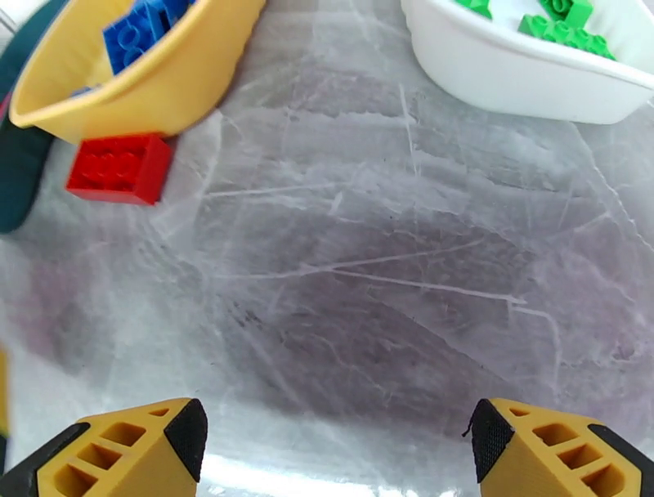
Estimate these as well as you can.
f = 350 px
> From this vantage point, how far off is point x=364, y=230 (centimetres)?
Roughly 14 centimeters
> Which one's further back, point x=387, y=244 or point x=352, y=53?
Point x=352, y=53
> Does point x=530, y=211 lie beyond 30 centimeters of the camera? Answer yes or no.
No
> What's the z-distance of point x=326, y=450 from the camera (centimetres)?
Roughly 13 centimeters
